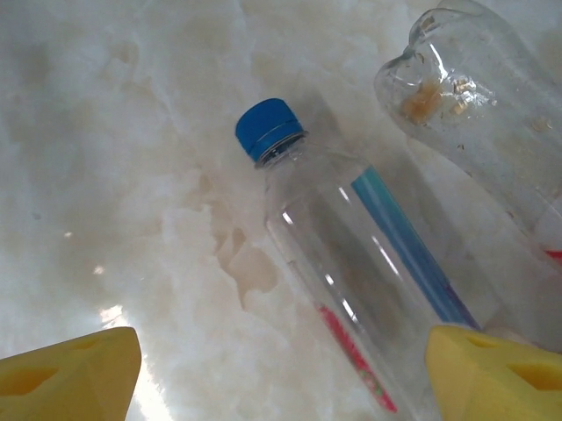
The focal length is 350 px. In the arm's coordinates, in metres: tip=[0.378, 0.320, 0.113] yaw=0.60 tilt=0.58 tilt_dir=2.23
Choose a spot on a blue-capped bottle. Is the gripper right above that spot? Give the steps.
Blue-capped bottle: pixel (379, 289)
Going straight down, the gripper lands at: (288, 300)
Offset right in the image ≈ 0.038 m
Offset up in the image ≈ 0.010 m
Image right, in the arm's axes = (cos(yaw), sin(yaw)) = (cos(0.60), sin(0.60)) = (0.825, 0.565)
Image up, in the arm's axes = (-sin(yaw), cos(yaw)) = (-0.565, 0.825)
Move = offset right · image right + offset up · image up = 0.038 · (0.825, 0.565) + 0.010 · (-0.565, 0.825) = (0.026, 0.030) m
New position = tip + move = (0.378, 0.320) + (0.026, 0.030) = (0.404, 0.350) m
Length of the move = √(0.026² + 0.030²) = 0.040 m
Lined up (within 0.02 m)? 0.040 ≥ 0.02, so no
